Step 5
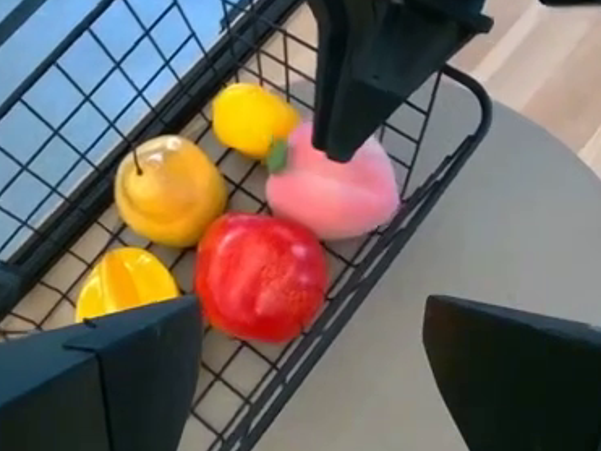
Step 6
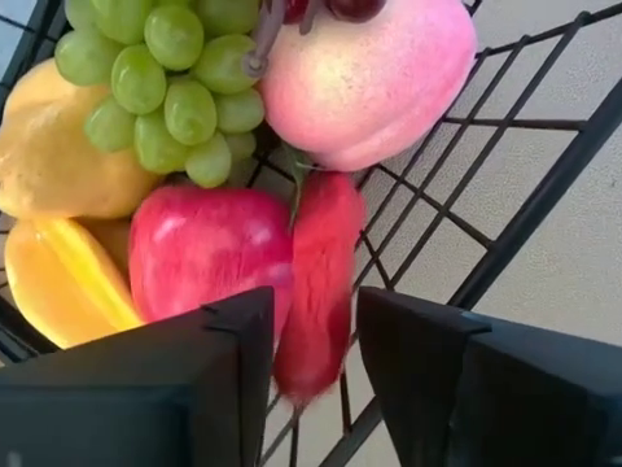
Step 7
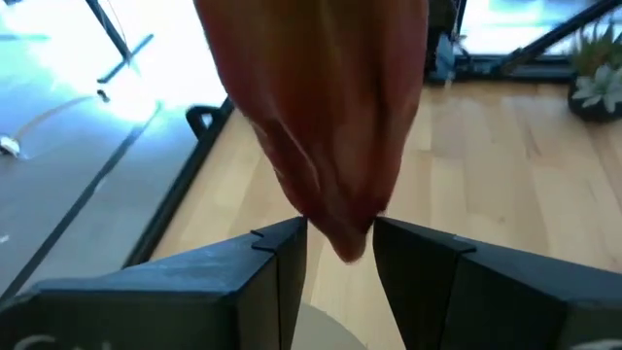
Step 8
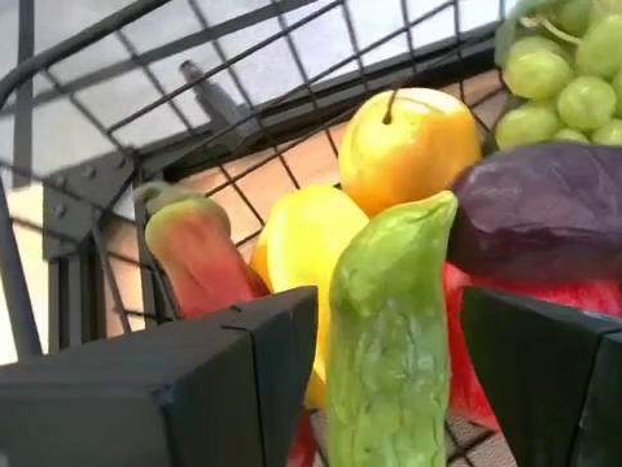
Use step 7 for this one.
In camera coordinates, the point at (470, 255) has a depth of 61 millimeters.
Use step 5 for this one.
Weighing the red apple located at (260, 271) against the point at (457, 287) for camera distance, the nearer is the red apple located at (260, 271).
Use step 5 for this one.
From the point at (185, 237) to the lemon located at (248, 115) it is 94 millimeters.
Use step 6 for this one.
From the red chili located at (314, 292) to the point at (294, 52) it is 76 millimeters.
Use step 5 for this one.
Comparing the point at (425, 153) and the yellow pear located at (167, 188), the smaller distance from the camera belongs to the yellow pear located at (167, 188).
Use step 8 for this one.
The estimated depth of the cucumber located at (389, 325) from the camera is 106 millimeters.
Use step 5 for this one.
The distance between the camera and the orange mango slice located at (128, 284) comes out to 333 millimeters.
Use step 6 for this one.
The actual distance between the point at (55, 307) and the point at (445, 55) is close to 187 millimeters.
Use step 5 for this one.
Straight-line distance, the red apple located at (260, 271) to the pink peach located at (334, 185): 67 millimeters.
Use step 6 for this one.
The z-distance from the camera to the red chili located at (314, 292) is 129 millimeters.
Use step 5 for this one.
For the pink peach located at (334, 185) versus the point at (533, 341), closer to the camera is the point at (533, 341).
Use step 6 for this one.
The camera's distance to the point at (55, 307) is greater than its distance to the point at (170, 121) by 49 millimeters.
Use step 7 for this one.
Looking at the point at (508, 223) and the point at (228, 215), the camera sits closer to the point at (508, 223).
